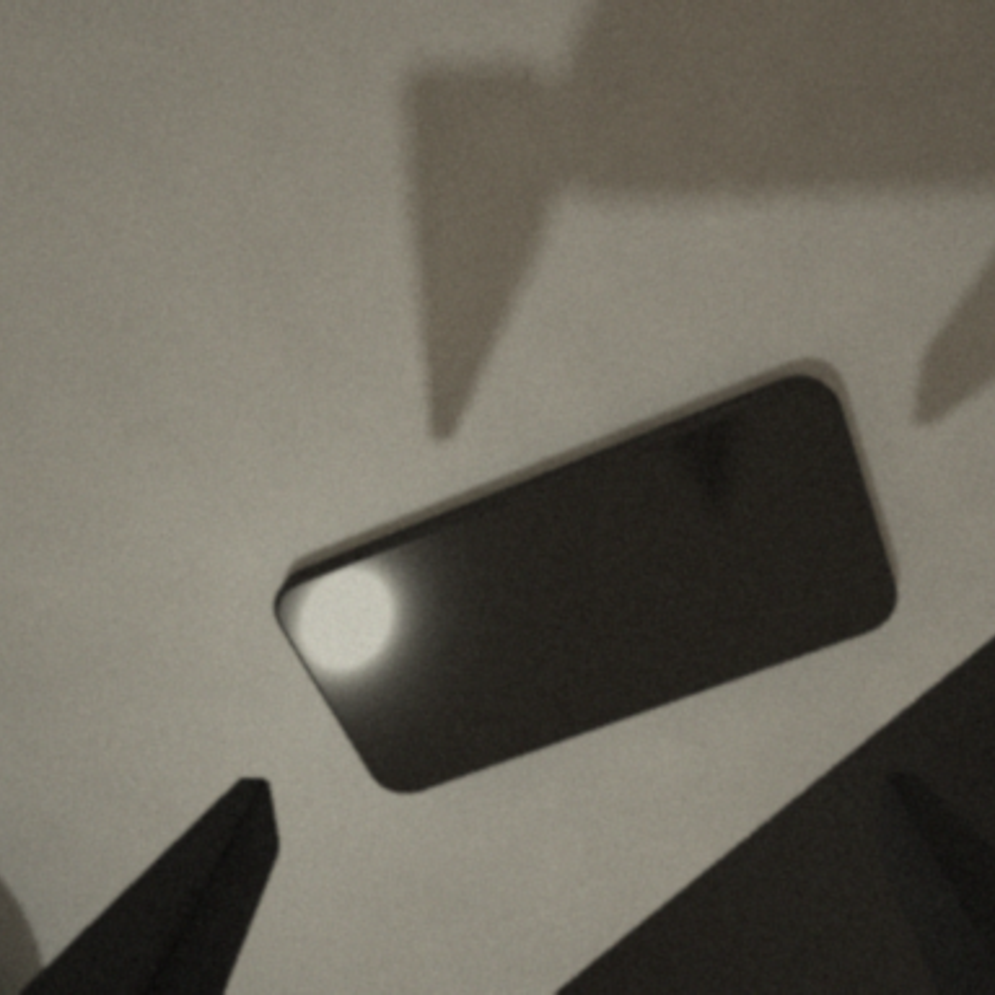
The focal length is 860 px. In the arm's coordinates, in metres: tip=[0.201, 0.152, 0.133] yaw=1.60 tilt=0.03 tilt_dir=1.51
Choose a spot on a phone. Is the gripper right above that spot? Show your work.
Phone: pixel (597, 589)
Where the gripper would land: (566, 601)
Offset right in the image ≈ 0.008 m
Offset up in the image ≈ 0.004 m
Image right, in the arm's axes = (cos(yaw), sin(yaw)) = (cos(1.60), sin(1.60)) = (-0.029, 1.000)
Image up, in the arm's axes = (-sin(yaw), cos(yaw)) = (-1.000, -0.029)
Move = offset right × image right + offset up × image up = 0.008 × (-0.029, 1.000) + 0.004 × (-1.000, -0.029) = (-0.004, 0.008) m
Target = tip + move = (0.201, 0.152) + (-0.004, 0.008) = (0.197, 0.160) m
Length of the move = √((-0.004)² + 0.008²) = 0.009 m
Lined up (within 0.02 m)? 0.009 < 0.02, so yes
